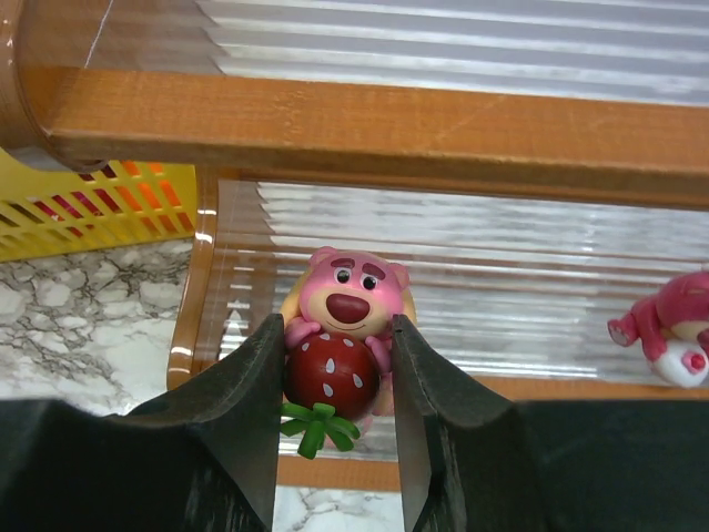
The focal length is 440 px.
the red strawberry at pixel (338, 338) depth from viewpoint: 136 millimeters
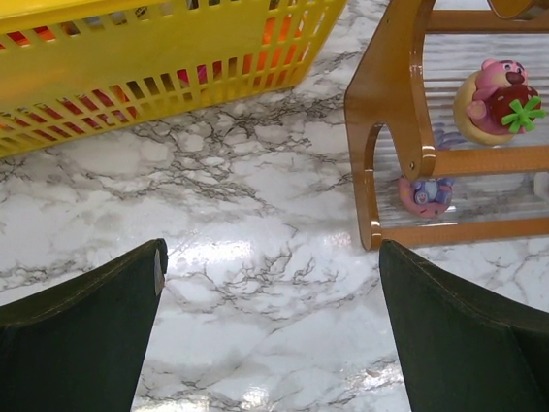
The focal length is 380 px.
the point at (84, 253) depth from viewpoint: 408 millimeters
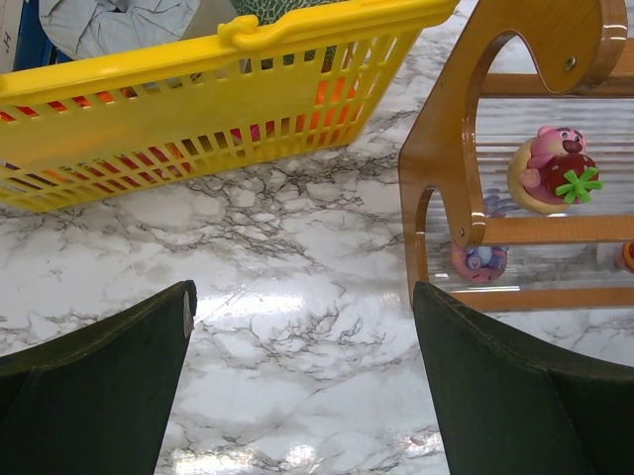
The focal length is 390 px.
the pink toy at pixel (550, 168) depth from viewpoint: 260 millimeters
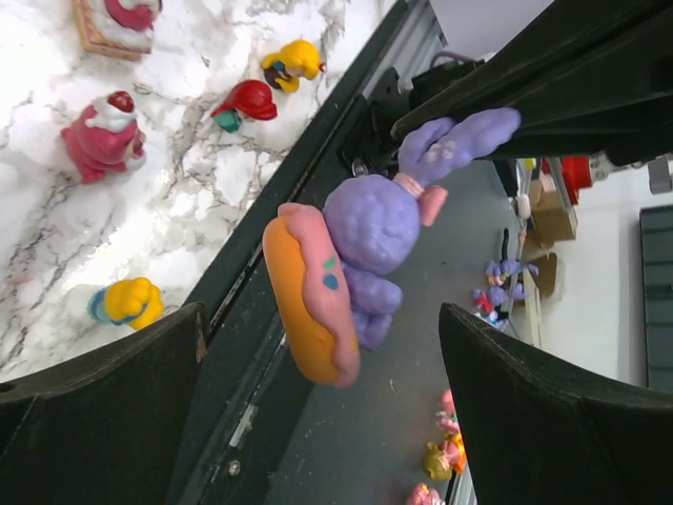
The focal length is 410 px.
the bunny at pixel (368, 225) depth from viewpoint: 118 millimeters
